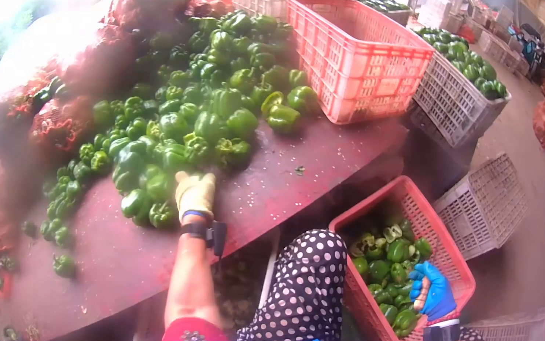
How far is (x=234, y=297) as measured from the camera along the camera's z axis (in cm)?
69.3

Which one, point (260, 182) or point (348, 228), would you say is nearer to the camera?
point (260, 182)

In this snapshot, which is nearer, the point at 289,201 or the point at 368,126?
the point at 289,201

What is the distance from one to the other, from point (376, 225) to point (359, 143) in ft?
0.98

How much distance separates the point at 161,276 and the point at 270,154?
449mm

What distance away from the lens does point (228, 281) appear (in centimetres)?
72.5

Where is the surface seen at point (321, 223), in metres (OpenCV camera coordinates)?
(0.181, 0.197, 0.813)

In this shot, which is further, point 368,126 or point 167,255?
point 368,126

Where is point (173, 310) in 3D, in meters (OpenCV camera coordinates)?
(-0.151, 0.212, 0.270)

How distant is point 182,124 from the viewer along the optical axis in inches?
25.34

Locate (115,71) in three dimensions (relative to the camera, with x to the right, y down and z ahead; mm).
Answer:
(-650, -407, 693)

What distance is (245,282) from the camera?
74.5cm

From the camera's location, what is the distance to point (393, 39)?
0.65 m

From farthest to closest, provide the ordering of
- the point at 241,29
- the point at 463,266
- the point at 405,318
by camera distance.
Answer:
1. the point at 241,29
2. the point at 405,318
3. the point at 463,266

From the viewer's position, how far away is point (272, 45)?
2.343ft

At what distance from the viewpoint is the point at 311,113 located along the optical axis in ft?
2.24

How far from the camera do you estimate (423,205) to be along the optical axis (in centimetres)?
62.2

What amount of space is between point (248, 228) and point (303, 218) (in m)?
0.23

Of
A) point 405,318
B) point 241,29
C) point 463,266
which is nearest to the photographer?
point 463,266

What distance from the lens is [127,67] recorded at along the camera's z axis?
0.73 m

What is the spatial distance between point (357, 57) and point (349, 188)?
0.56m

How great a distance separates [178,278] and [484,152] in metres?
1.86

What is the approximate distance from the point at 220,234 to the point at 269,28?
2.341 feet
